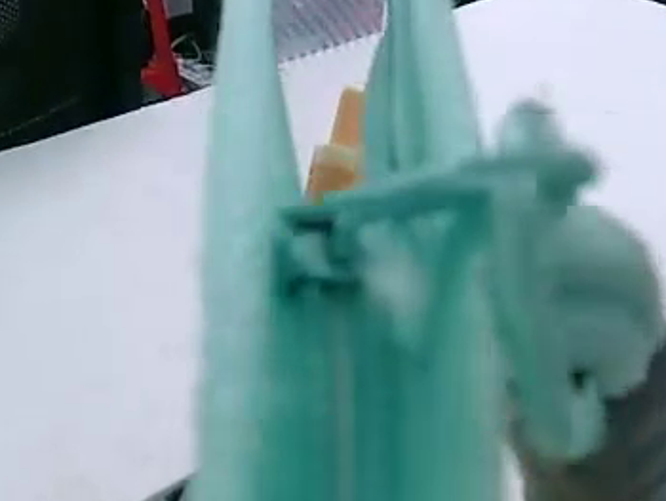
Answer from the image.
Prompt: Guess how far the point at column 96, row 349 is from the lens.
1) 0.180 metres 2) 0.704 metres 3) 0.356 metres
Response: 3) 0.356 metres

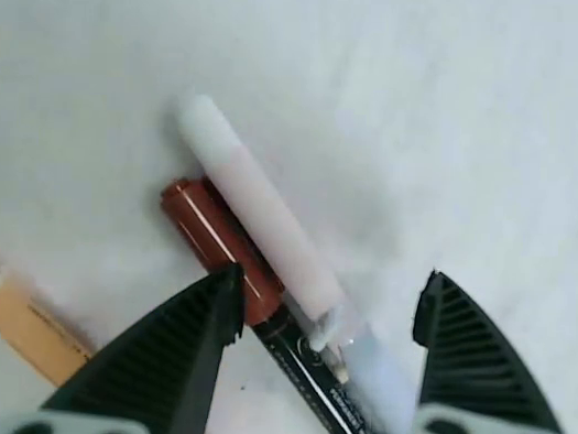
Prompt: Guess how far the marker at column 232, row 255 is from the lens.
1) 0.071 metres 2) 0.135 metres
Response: 2) 0.135 metres

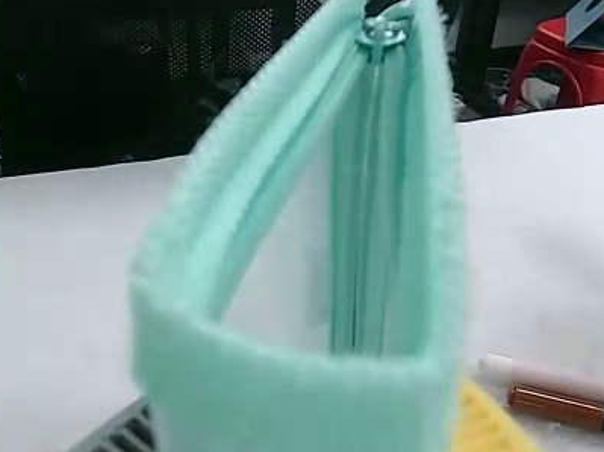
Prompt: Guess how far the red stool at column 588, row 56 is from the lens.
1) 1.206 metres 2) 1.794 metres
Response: 2) 1.794 metres

